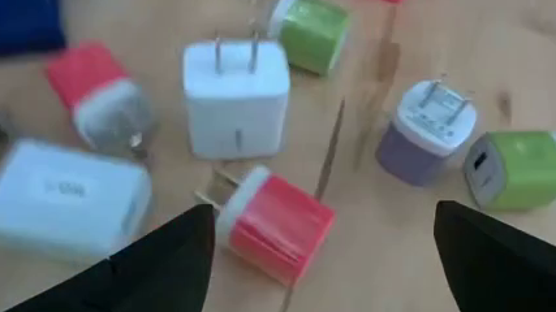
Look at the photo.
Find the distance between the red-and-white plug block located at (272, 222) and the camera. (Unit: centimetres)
The depth is 15.0 centimetres.
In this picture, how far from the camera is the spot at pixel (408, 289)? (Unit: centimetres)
I'd estimate 16.6 centimetres.
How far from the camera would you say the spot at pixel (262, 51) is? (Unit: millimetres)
Close to 166 millimetres.
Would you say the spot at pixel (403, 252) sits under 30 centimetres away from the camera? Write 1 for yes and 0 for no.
1
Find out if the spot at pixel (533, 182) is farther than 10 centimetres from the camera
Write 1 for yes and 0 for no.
1
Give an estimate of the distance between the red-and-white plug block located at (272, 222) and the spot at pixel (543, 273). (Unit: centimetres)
Best guess: 9.4 centimetres.
